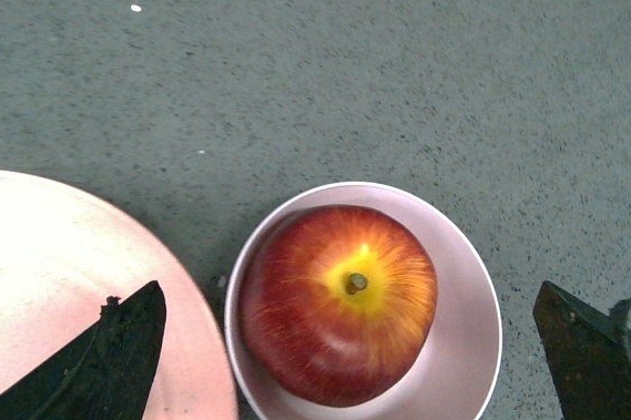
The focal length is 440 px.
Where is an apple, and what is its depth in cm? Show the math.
Position in the image: (338, 298)
Edge pixels: (269, 372), (410, 231)
Apparent size = √((410 − 269)² + (372 − 231)²) = 199 px
Physical size ≈ 7.5 cm
Depth = focal length × physical size ÷ apparent size = 440 × 7.5 ÷ 199 = 16.6 cm
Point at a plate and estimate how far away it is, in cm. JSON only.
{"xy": [42, 249], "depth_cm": 19.7}
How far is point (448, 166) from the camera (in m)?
0.276
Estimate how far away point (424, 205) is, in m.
0.205
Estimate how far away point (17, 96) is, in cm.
23.4
